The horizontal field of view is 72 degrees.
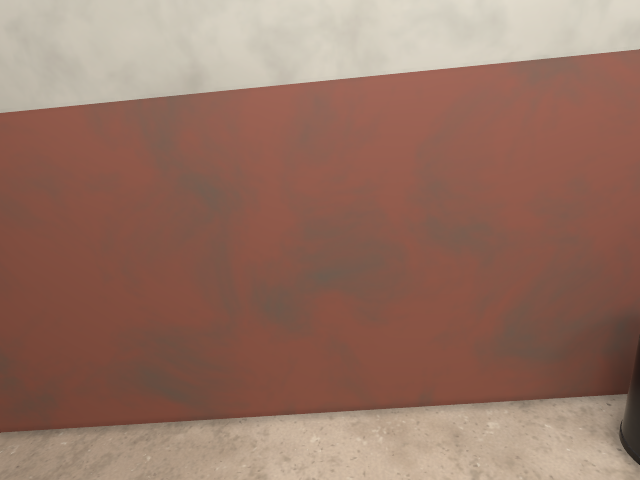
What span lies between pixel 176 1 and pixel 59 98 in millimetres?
376

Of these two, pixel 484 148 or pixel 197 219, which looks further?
pixel 197 219

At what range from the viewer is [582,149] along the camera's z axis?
3.631 ft

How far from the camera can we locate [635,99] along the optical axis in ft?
3.482

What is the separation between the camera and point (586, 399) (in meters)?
1.374

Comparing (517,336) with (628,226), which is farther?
(517,336)

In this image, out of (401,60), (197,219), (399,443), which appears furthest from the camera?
(399,443)

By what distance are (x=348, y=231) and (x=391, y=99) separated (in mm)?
353

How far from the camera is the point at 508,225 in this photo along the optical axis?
3.882 ft

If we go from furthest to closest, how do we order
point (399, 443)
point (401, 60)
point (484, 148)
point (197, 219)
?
point (399, 443) > point (197, 219) > point (484, 148) > point (401, 60)

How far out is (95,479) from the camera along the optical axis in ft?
4.158

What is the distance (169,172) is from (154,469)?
851mm

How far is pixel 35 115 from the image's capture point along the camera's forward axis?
43.30 inches

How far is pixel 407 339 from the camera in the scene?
132.0cm

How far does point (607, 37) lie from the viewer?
1015 mm

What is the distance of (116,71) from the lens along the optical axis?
1.061 metres

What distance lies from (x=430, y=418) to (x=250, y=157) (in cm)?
94.5

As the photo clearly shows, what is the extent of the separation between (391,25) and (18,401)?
5.171 feet

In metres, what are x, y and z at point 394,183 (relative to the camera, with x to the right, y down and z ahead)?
(0.192, -0.146, 1.147)

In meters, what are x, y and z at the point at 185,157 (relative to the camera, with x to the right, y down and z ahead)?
(-0.343, -0.210, 1.132)

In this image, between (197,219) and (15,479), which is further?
(15,479)

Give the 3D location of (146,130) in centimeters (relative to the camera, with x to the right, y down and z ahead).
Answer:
(-43.3, -27.3, 110.9)

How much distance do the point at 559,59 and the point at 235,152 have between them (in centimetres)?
80.1
